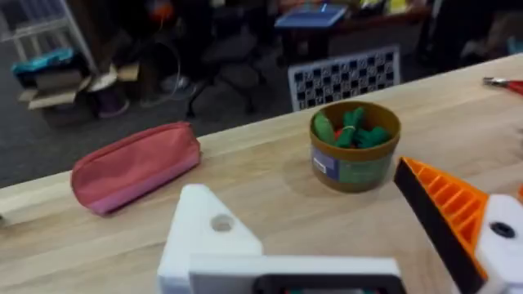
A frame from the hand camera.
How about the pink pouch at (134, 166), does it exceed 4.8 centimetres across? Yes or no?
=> Yes
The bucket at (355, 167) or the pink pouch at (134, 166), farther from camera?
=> The pink pouch
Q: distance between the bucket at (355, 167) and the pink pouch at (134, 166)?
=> Around 39.0 centimetres
